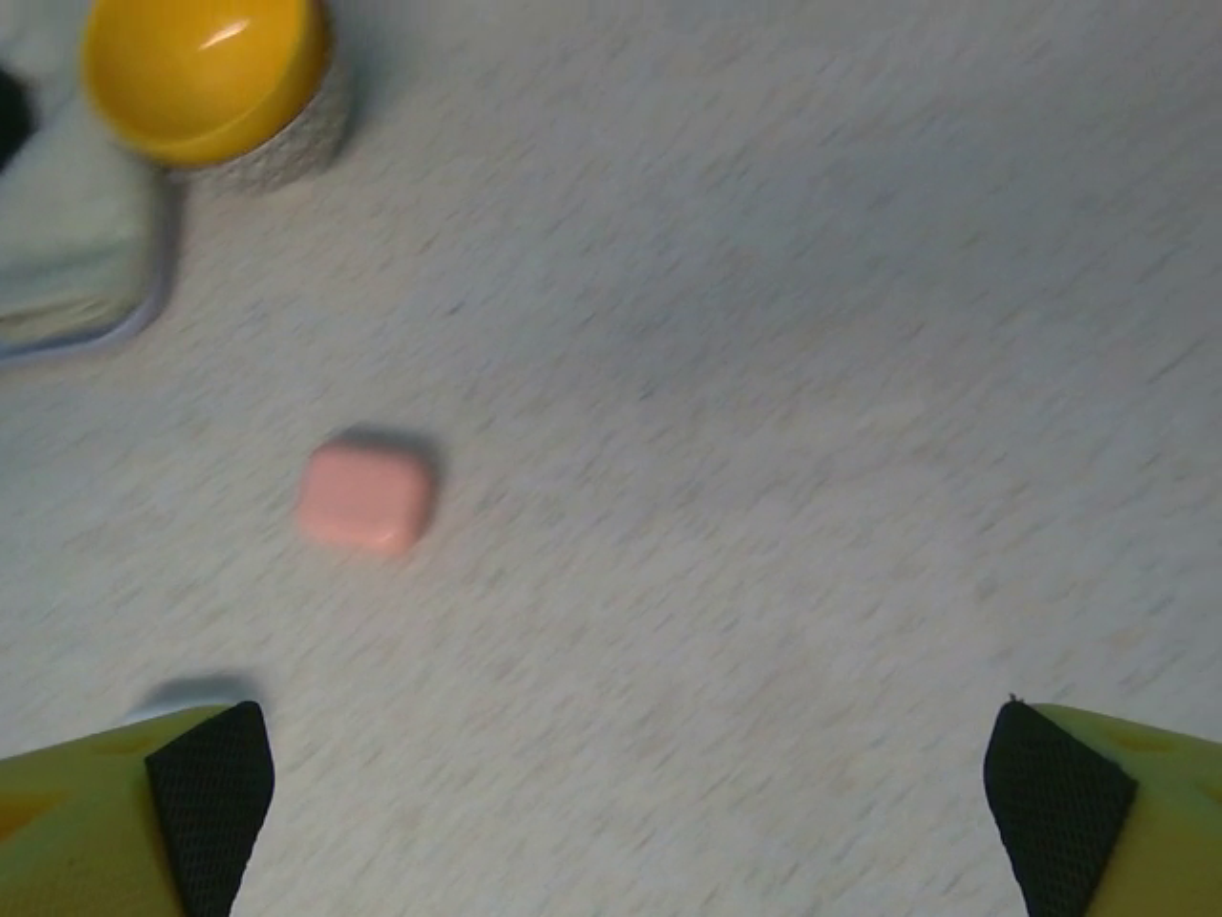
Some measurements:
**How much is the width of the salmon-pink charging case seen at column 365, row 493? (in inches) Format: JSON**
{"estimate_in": 2.3}

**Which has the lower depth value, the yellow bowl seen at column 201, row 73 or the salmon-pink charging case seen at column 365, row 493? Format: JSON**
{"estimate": "salmon-pink charging case"}

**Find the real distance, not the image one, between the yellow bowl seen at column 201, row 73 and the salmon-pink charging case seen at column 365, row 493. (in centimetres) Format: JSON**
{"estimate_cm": 23.0}

